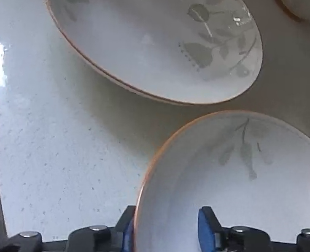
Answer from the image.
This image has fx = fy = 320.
distant one of the larger leaf plate near (153, 18), the counter near (52, 146): The larger leaf plate
distant one of the spot at pixel (296, 70), the spot at pixel (61, 62): The spot at pixel (296, 70)
the spot at pixel (176, 186)–the spot at pixel (45, 156) distance: 8cm
the spot at pixel (95, 159) to the larger leaf plate near (153, 18) dist: 14cm
the spot at pixel (176, 186) range from camera: 17cm
Euclidean the spot at pixel (61, 62)–the counter near (52, 146): 6cm
